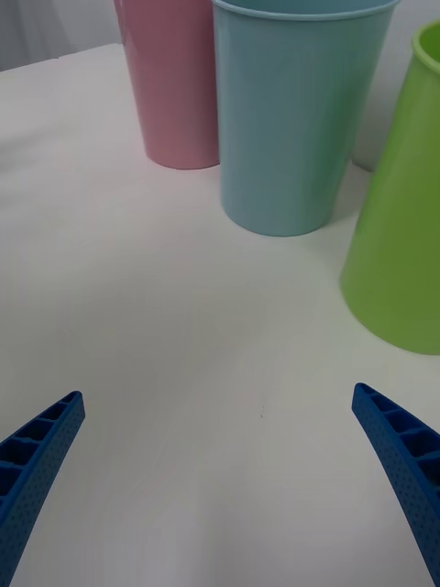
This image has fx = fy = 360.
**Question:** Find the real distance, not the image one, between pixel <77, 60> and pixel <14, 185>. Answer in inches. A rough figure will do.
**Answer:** 19

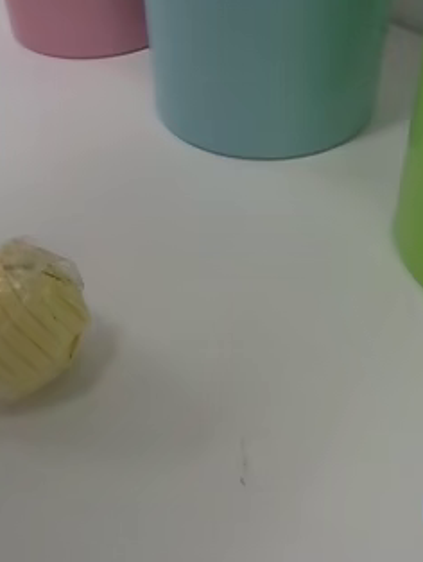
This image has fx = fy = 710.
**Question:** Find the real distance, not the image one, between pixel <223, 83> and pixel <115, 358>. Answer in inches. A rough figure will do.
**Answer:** 7

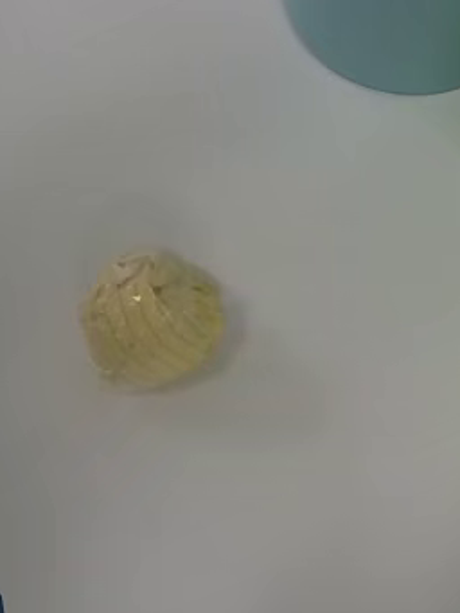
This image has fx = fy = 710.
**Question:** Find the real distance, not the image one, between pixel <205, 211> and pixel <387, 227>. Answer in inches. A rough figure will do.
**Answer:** 4

